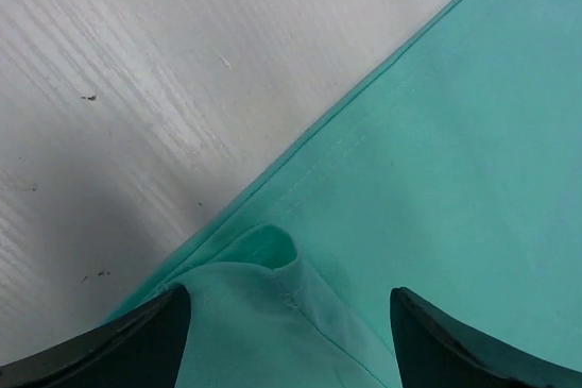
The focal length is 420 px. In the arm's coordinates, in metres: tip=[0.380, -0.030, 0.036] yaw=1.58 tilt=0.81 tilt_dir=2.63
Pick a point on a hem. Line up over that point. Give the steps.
Hem: pixel (274, 249)
Where the gripper would land: (269, 280)
Offset right in the picture ≈ 0.003 m
Offset up in the picture ≈ 0.013 m
Picture right, in the arm's axes = (cos(yaw), sin(yaw)) = (cos(1.58), sin(1.58)) = (-0.009, 1.000)
Picture up, in the arm's axes = (-sin(yaw), cos(yaw)) = (-1.000, -0.009)
Move = offset right · picture right + offset up · picture up = 0.003 · (-0.009, 1.000) + 0.013 · (-1.000, -0.009) = (-0.013, 0.003) m
Target = tip + move = (0.380, -0.030) + (-0.013, 0.003) = (0.367, -0.027) m
Distance to move = √((-0.013)² + 0.003²) = 0.013 m
Already lined up (within 0.02 m)? 0.013 < 0.02, so yes
